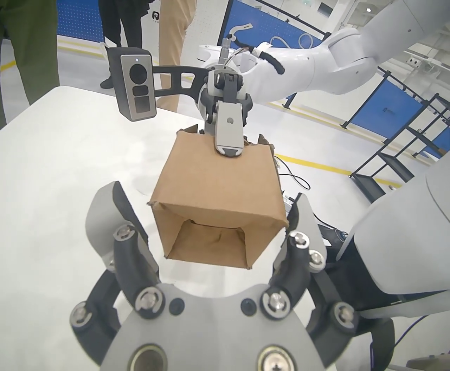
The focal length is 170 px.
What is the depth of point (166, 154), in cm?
40.0
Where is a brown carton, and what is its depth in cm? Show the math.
Pixel: (218, 209)
Edges: (154, 189), (284, 206)
Apparent size = √((284 − 154)² + (206 − 189)²) = 131 px
Actual size ≈ 7.8 cm
Depth = focal length × actual size / apparent size = 170 × 7.8 / 131 = 10.1 cm
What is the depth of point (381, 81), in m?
2.799
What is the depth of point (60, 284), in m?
0.187
